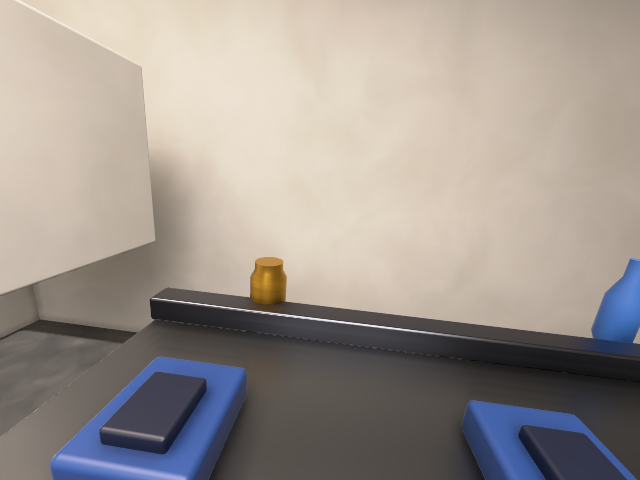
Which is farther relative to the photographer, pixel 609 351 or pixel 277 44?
pixel 277 44

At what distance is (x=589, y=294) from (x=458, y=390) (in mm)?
1483

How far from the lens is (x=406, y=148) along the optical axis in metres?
1.220

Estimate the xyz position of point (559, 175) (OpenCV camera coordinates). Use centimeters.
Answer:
(109.0, -29.3, 118.6)

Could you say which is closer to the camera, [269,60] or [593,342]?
[593,342]

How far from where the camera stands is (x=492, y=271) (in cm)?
132.1

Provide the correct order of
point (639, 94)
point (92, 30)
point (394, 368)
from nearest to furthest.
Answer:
point (394, 368) → point (639, 94) → point (92, 30)

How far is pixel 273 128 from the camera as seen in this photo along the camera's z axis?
125.5 cm

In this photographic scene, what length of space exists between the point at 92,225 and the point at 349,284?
1.087 meters

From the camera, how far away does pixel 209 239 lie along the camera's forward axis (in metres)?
1.427

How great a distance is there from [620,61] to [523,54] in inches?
14.94

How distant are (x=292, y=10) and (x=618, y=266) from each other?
6.315ft

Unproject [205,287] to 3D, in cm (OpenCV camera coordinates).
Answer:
(-66.0, 27.4, 150.1)

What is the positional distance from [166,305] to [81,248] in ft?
1.566

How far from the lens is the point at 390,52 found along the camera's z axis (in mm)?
1133

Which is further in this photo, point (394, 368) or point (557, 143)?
point (557, 143)

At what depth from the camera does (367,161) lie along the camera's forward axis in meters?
1.250

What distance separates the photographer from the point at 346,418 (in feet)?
1.026

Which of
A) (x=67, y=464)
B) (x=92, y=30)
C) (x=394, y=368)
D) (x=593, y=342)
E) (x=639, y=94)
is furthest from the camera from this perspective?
(x=92, y=30)

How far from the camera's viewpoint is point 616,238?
1227mm

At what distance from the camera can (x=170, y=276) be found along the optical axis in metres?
1.506

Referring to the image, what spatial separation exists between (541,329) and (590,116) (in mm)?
1032

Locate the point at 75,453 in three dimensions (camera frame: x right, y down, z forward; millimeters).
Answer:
(-200, 174, 213)
